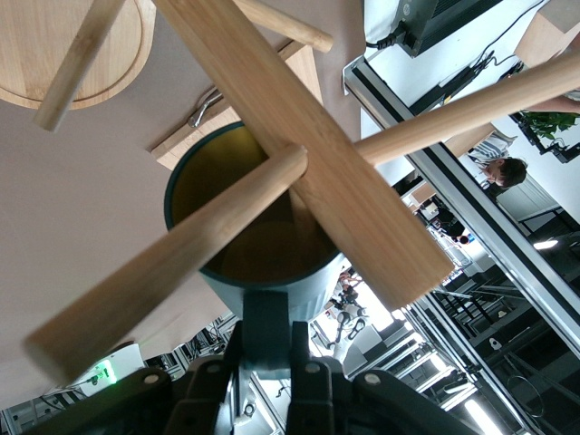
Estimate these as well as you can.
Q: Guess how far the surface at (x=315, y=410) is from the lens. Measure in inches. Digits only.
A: 3.5
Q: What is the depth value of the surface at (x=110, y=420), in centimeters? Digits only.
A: 9.3
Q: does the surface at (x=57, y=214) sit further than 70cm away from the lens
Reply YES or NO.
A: NO
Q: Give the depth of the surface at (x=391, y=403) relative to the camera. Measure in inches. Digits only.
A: 3.9
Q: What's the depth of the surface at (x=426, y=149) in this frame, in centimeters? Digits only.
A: 50.5
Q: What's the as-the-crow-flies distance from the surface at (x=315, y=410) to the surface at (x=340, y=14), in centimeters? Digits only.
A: 47.3
